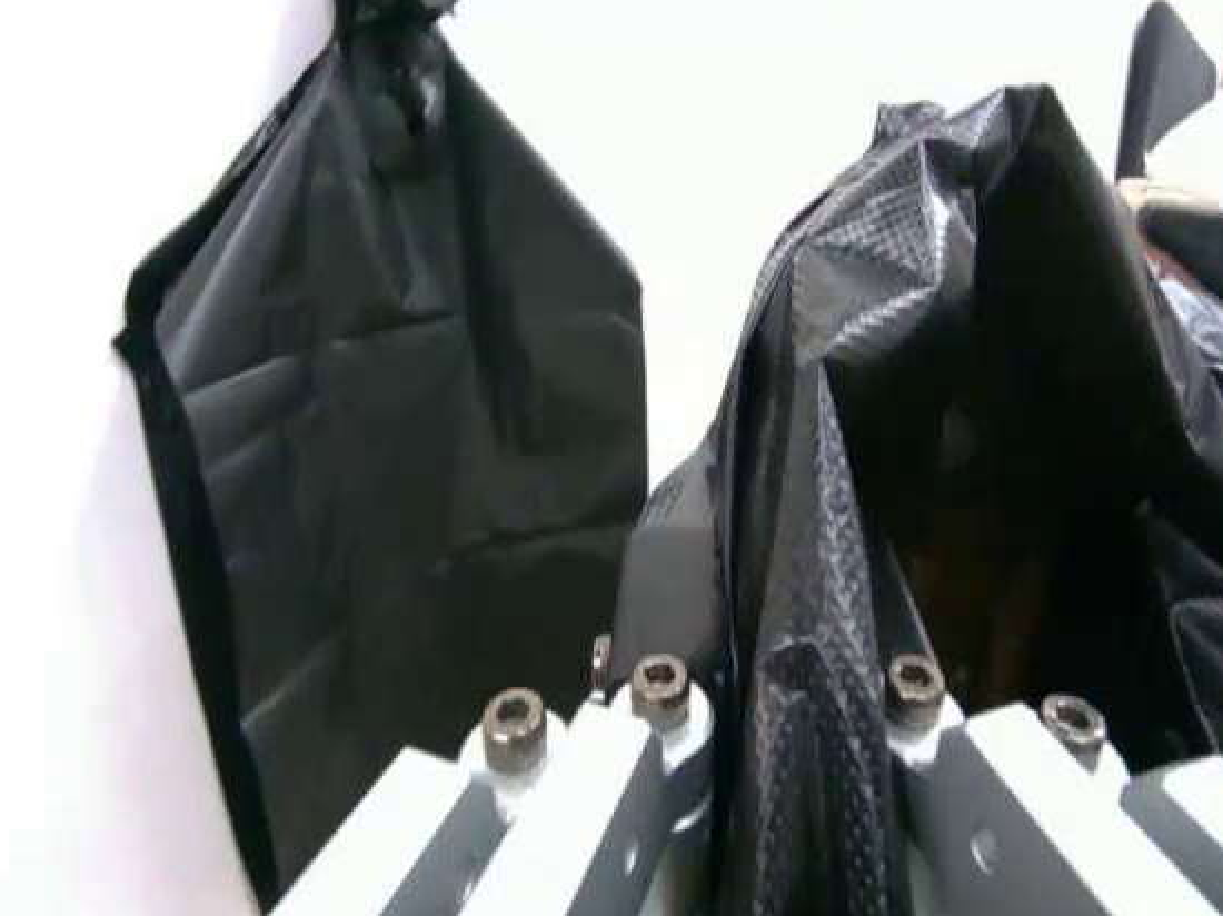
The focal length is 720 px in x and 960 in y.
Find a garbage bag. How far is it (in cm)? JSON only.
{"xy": [381, 347], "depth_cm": 41.7}
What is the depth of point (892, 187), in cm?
12.8
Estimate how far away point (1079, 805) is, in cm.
6.7
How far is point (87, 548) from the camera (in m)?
0.339
